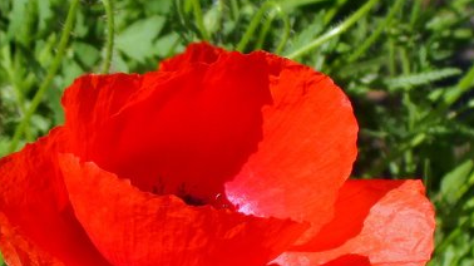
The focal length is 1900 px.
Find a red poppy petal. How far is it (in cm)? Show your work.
Location: (221, 132)
Edges: (65, 111), (355, 151)
Span in the image = sqrt((355 - 65)**2 + (151 - 111)**2) = 293 px
Physical span ~ 6.5 cm
Distance = focal length * physical span / span in the image = 1900 * 6.5 / 293 = 42.2 cm
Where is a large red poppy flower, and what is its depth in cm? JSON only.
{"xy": [210, 220], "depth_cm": 38.7}
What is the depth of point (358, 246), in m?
0.417
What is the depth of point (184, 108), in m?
0.420
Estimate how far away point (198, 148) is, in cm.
43.1
